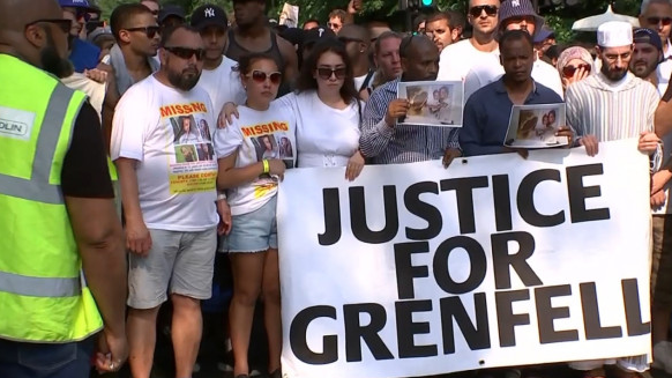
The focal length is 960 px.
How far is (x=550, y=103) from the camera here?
17.7 feet

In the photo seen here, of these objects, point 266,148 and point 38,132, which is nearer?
point 38,132

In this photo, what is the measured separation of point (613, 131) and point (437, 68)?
115cm

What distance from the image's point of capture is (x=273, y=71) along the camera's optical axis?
212 inches

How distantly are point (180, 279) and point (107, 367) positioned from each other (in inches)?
75.5

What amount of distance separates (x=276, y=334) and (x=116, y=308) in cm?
264

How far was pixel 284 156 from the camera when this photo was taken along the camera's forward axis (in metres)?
5.49

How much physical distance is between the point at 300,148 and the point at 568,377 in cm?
212

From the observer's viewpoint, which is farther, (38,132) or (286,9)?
(286,9)

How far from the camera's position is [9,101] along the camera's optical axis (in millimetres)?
2790

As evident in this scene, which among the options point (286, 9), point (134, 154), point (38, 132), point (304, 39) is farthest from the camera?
point (286, 9)

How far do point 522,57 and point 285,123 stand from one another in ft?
4.56

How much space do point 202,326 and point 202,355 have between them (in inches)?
20.0

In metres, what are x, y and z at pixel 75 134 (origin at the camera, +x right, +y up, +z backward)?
(-0.77, 0.16, -2.83)

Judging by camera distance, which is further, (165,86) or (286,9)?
(286,9)

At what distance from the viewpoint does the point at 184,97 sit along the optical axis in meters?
4.99

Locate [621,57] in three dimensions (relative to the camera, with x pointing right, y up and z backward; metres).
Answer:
(1.67, 0.77, -5.56)

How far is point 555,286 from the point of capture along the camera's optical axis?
5583 mm

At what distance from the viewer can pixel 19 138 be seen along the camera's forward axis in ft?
9.14

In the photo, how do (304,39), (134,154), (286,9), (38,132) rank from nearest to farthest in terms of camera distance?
1. (38,132)
2. (134,154)
3. (304,39)
4. (286,9)

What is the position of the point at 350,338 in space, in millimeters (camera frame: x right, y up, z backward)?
(83, -857, -5512)

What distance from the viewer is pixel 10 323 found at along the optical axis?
2817 millimetres

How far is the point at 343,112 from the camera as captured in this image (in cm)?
554
